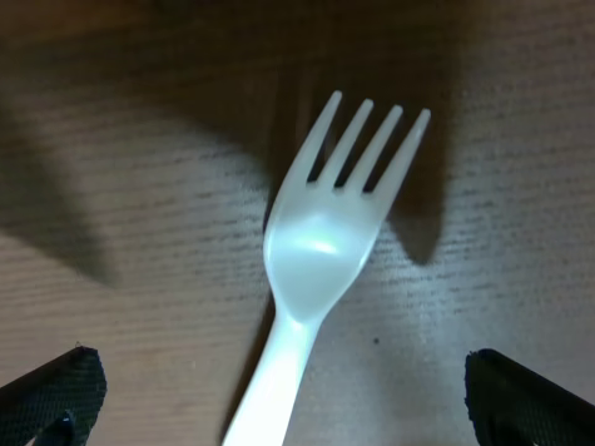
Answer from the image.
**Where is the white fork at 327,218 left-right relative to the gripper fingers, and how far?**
1.2 cm right

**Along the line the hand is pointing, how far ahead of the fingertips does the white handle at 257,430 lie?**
2.9 cm

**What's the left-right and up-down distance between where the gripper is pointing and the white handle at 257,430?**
0.7 cm left, 6.0 cm down

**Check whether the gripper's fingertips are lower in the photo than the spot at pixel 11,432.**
no

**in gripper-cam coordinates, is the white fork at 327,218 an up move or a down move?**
up

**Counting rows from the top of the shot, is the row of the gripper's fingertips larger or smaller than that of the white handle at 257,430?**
smaller

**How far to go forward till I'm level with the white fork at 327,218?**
1.5 cm

